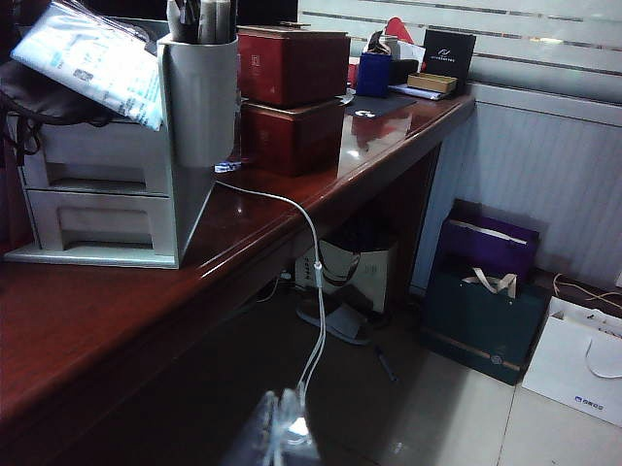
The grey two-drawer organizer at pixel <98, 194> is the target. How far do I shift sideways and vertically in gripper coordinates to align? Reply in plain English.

To line the gripper up with the grey two-drawer organizer at pixel <98, 194> in its own frame, it should move 17.9 cm to the left and 8.6 cm down.

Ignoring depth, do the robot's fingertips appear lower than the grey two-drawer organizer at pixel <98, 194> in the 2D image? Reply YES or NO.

YES.

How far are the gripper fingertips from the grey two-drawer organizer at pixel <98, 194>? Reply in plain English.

Right now, the grey two-drawer organizer at pixel <98, 194> is 33.3 cm from the gripper tips.

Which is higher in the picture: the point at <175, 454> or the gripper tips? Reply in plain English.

In the picture, the gripper tips appear higher than the point at <175, 454>.

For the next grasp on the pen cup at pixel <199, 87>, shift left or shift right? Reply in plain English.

The lateral correction needed for the pen cup at pixel <199, 87> is to the left.

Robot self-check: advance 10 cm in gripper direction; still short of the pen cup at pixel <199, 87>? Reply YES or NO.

YES.

